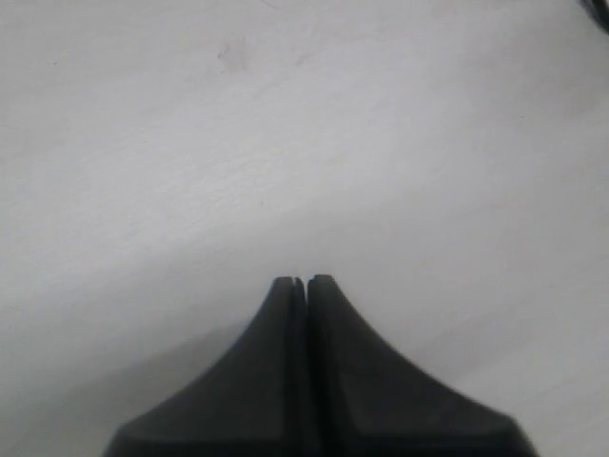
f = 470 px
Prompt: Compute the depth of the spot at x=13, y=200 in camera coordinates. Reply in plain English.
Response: In camera coordinates, the spot at x=13, y=200 has a depth of 0.22 metres.

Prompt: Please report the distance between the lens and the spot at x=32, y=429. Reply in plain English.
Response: The estimated depth of the spot at x=32, y=429 from the camera is 0.21 metres.

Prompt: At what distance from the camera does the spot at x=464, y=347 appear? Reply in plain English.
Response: Relative to the camera, the spot at x=464, y=347 sits at a depth of 0.26 metres.

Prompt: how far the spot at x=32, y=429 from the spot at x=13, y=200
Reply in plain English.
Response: The spot at x=32, y=429 and the spot at x=13, y=200 sit about 0.10 metres from each other.

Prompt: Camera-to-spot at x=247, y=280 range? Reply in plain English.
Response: From where the picture was taken, the spot at x=247, y=280 is about 0.24 metres away.

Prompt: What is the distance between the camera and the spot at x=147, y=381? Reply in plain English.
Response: The camera is separated from the spot at x=147, y=381 by 0.22 metres.

